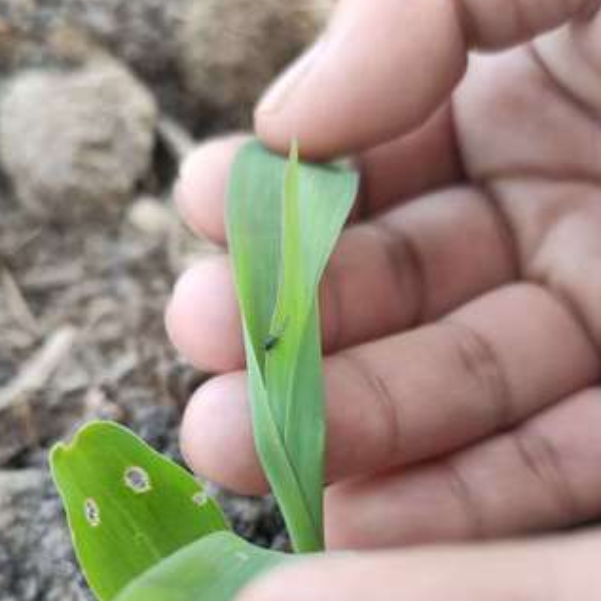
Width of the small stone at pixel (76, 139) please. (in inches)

My estimate is 1.3 inches.

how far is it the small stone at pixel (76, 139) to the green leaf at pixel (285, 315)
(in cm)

About 12.4 centimetres, straight-line.

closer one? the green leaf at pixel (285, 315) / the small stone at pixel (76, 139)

The green leaf sits closer.

